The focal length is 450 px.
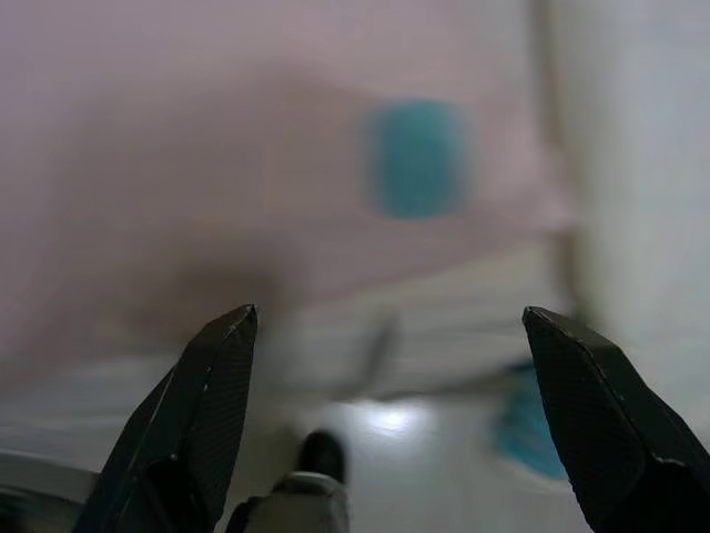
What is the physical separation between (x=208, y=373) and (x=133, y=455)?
0.67 inches

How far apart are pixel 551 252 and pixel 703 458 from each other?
6.65 inches

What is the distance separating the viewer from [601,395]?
0.076 m

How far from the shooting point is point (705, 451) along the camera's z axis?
6.8 centimetres

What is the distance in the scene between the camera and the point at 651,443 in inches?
2.60

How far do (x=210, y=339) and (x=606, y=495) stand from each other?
76mm

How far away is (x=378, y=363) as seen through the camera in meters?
0.274

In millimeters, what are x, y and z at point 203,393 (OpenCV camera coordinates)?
(-26, 22, 74)

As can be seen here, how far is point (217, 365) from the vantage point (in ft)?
0.269

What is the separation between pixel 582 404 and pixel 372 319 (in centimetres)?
16.6

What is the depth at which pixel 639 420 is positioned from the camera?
69 mm

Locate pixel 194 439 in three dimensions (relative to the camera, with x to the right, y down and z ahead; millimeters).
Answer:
(-26, 28, 70)

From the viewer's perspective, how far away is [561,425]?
92mm

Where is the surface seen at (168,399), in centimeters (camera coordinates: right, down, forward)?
(-3.1, 2.3, 7.3)

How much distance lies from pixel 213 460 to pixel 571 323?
0.078 meters

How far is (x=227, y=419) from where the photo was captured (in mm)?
87

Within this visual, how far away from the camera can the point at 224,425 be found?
0.084 meters
